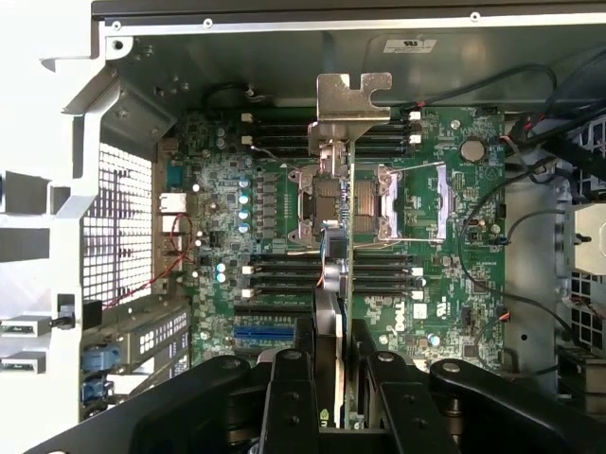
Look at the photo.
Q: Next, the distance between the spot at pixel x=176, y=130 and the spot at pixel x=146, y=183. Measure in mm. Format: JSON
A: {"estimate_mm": 62}
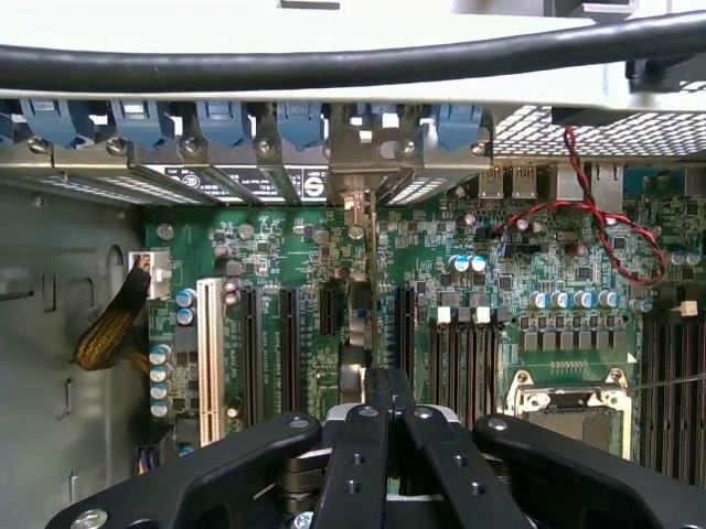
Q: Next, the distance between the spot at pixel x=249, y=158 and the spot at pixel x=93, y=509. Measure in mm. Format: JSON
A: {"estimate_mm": 89}
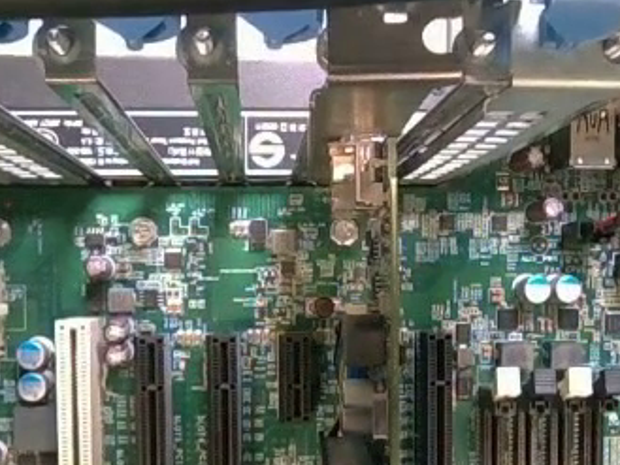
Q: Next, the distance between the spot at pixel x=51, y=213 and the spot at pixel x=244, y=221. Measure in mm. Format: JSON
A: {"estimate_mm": 55}
